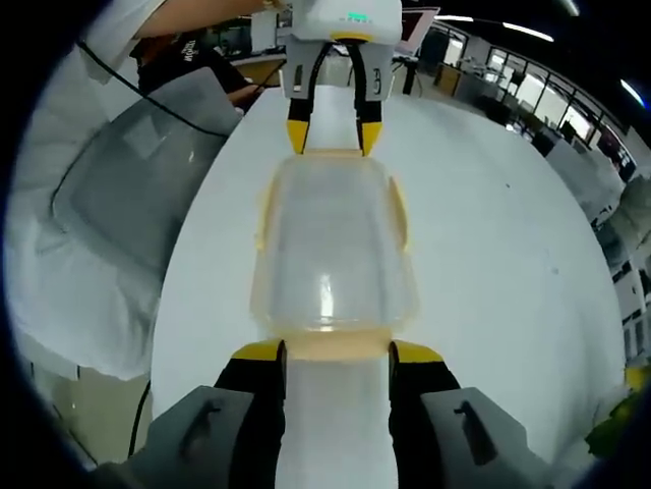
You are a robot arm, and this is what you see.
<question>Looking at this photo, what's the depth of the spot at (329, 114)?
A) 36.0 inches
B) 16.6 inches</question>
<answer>B) 16.6 inches</answer>
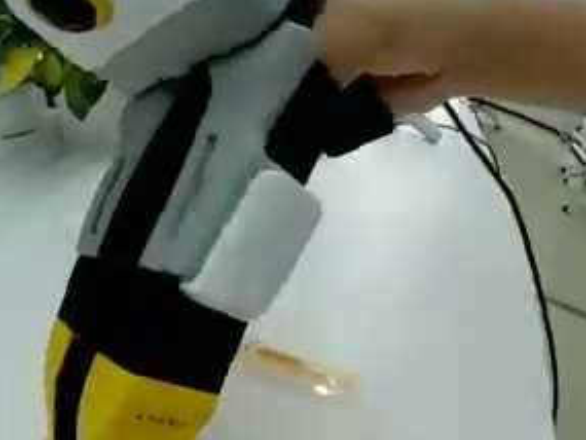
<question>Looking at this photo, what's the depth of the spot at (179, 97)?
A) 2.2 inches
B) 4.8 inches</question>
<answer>B) 4.8 inches</answer>
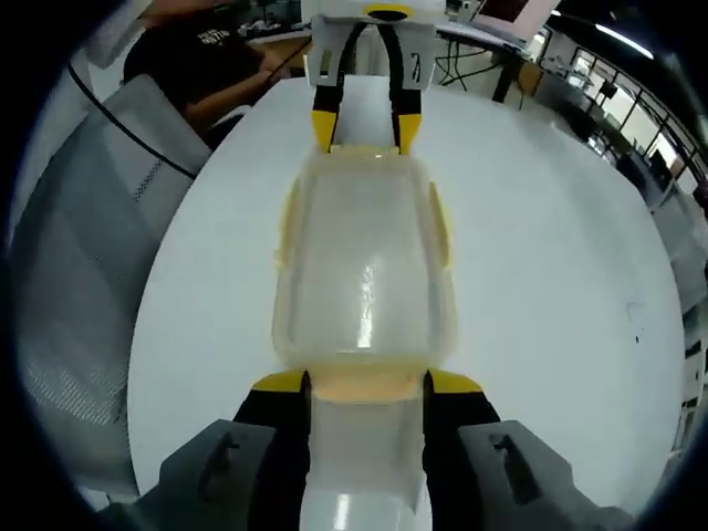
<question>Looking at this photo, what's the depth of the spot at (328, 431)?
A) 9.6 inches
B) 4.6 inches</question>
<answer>B) 4.6 inches</answer>
